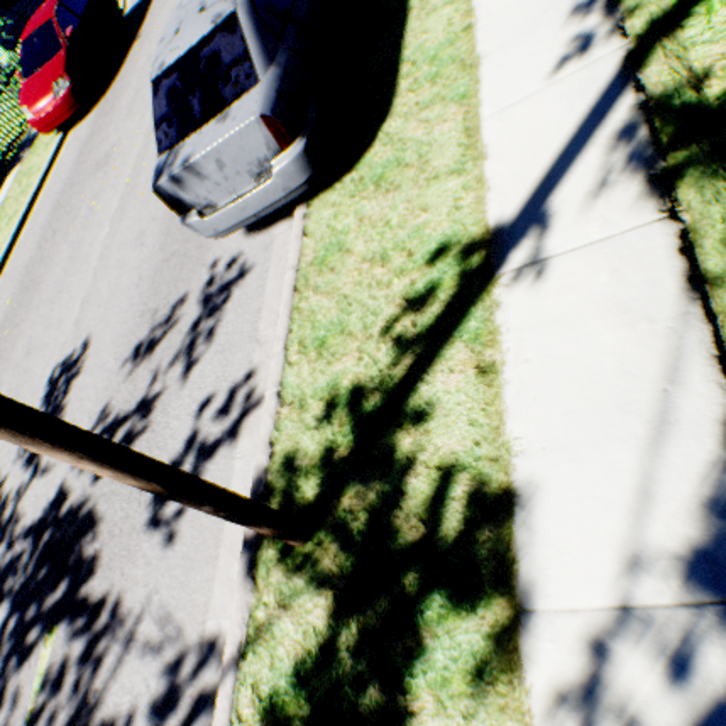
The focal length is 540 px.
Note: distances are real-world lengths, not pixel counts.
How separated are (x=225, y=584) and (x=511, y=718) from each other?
238 cm

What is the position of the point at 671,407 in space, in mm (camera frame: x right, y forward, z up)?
(1598, 2771, -237)

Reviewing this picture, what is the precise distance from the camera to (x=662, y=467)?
265 centimetres

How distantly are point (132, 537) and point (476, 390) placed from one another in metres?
3.55

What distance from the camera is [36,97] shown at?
13811mm

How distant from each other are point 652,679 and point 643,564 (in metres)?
0.49

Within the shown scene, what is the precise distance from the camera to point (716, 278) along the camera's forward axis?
9.74ft

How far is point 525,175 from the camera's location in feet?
13.8

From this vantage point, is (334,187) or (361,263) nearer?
(361,263)

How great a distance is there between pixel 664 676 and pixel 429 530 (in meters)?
1.37

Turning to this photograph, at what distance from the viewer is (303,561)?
3.60 meters

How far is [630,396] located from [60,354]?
25.5 feet

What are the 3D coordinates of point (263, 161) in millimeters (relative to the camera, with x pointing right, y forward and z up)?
(-935, 5281, 1865)

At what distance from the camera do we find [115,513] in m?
5.31

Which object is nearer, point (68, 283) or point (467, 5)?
point (467, 5)

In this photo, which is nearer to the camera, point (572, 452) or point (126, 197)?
point (572, 452)

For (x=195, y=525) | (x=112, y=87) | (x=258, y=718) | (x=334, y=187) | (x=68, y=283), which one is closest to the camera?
(x=258, y=718)

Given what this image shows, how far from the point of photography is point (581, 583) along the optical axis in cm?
258

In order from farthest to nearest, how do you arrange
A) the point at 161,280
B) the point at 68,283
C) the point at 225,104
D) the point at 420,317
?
1. the point at 68,283
2. the point at 161,280
3. the point at 225,104
4. the point at 420,317

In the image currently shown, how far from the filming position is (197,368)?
5.74 metres

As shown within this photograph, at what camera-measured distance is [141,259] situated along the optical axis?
7922 mm

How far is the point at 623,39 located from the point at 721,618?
415 centimetres

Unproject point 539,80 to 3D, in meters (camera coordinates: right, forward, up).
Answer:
(1.46, 4.66, 2.31)
